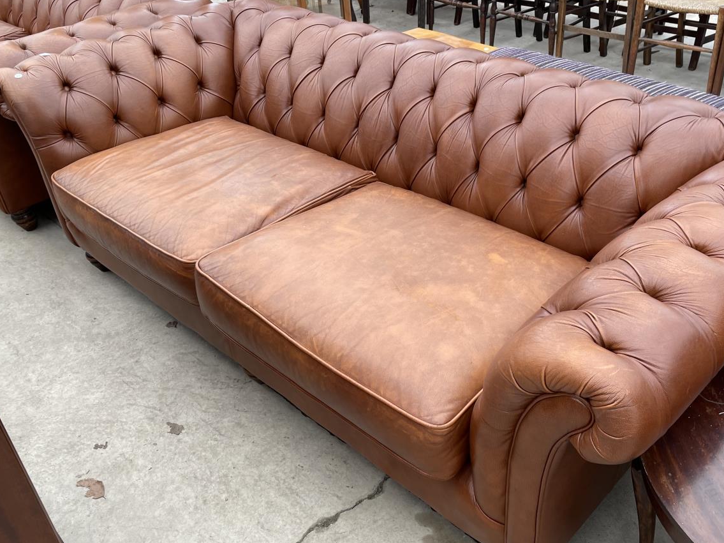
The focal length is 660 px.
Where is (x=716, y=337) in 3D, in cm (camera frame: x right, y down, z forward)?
(53, 10, 97)

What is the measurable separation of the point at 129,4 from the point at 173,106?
0.82 m

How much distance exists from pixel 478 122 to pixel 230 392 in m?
1.02

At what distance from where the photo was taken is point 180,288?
5.88ft

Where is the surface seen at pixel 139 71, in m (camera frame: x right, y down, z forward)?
(-0.76, -0.68, 2.30)

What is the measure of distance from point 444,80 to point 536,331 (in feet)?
3.46

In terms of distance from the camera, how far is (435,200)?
1.88 meters

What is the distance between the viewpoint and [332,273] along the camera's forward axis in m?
1.53

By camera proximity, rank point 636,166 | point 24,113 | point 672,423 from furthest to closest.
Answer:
point 24,113, point 636,166, point 672,423

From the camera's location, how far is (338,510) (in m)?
1.54

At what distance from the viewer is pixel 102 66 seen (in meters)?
2.26

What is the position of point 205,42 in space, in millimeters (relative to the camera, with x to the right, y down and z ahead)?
(-560, -823, 2412)

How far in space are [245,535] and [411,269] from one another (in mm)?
704

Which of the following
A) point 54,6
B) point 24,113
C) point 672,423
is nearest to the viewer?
point 672,423

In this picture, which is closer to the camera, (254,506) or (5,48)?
(254,506)

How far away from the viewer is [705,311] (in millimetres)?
981

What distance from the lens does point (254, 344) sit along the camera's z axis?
155cm

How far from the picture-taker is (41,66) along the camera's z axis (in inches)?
85.5

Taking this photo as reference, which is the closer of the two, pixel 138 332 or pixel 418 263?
pixel 418 263

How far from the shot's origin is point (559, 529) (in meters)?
1.22

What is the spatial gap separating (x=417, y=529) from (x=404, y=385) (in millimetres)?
430

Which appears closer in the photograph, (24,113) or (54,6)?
(24,113)

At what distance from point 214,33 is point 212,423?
142cm
